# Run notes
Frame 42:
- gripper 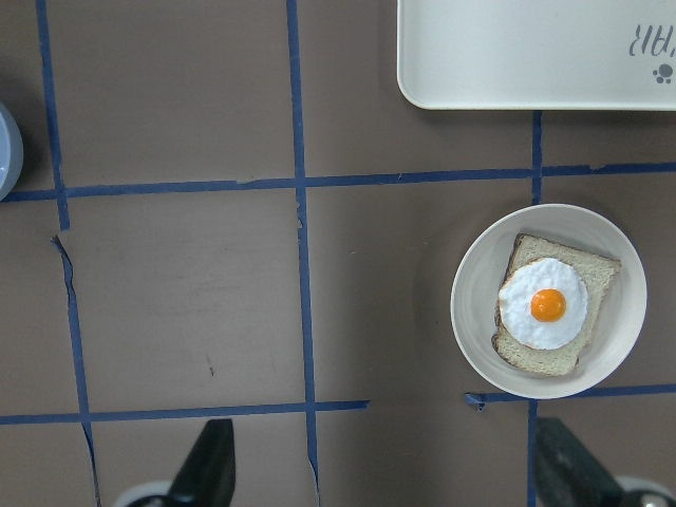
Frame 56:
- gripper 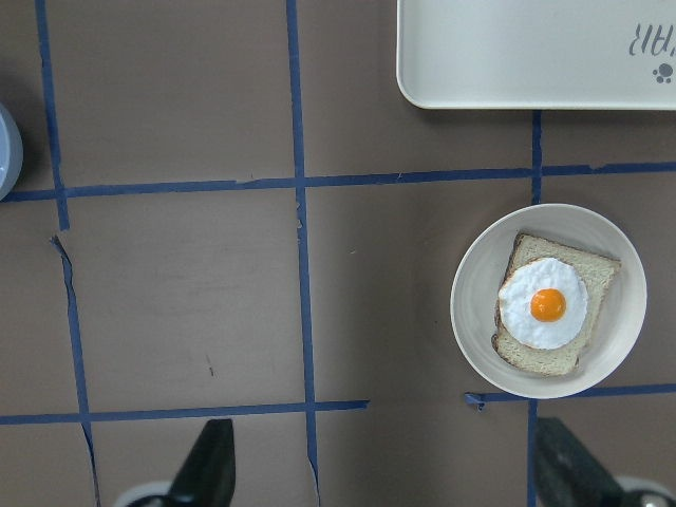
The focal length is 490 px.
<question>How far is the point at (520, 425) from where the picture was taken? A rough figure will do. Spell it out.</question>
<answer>fifty-three centimetres</answer>
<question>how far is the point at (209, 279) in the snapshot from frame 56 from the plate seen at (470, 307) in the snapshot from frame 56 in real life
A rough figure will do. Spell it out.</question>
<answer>twenty-seven centimetres</answer>
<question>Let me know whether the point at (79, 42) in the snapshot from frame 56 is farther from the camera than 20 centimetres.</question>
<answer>yes</answer>
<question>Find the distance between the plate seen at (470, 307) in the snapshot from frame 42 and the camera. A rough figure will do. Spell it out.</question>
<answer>fifty-one centimetres</answer>
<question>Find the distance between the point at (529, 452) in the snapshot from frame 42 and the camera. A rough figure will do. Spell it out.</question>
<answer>fifty-four centimetres</answer>
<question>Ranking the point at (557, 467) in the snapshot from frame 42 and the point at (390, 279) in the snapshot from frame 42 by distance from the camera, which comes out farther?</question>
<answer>the point at (390, 279) in the snapshot from frame 42</answer>
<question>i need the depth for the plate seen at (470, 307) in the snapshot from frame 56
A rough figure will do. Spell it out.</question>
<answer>fifty-one centimetres</answer>
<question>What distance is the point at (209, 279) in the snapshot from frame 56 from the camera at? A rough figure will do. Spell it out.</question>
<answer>fifty-one centimetres</answer>
